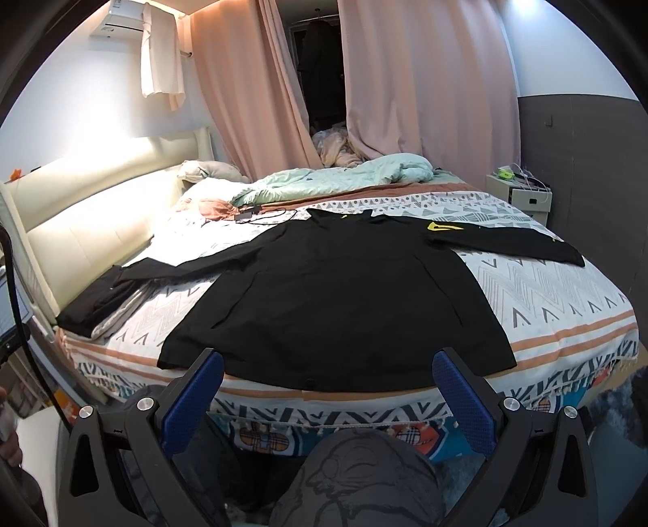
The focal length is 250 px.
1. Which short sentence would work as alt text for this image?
A black long-sleeved top lies spread out on a patterned bed in front of two blue-padded gripper jaws.
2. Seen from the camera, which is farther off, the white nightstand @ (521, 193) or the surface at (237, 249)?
The white nightstand @ (521, 193)
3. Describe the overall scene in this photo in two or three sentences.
A black long-sleeved top with a small yellow logo is spread out on a bed with a patterned white, orange and dark bedspread. Behind it are a cream padded headboard, a rumpled pale green blanket, pink curtains and a small nightstand. Two dark gripper jaws with blue pads reach in from the bottom of the view.
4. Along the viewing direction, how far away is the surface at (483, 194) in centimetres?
93.5 centimetres
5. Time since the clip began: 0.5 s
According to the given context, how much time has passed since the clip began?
0.5 seconds
